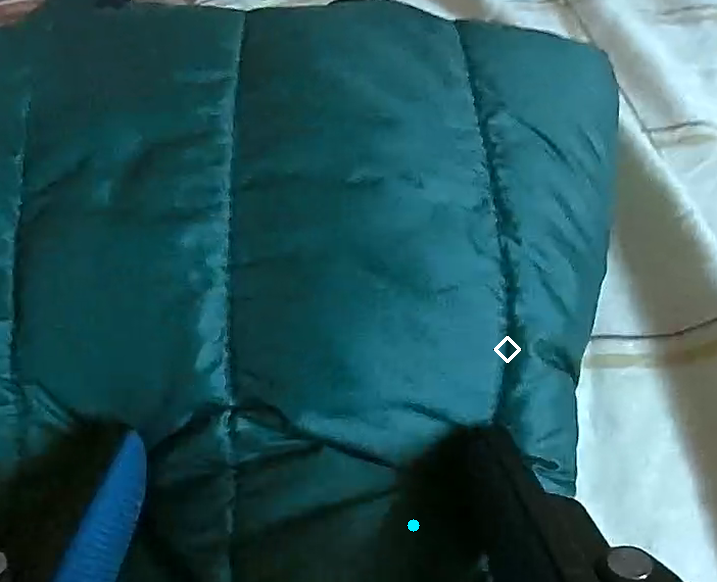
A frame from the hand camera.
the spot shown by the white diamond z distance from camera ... 115 millimeters
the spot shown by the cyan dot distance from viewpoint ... 106 millimeters
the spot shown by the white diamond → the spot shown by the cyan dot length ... 36 millimeters
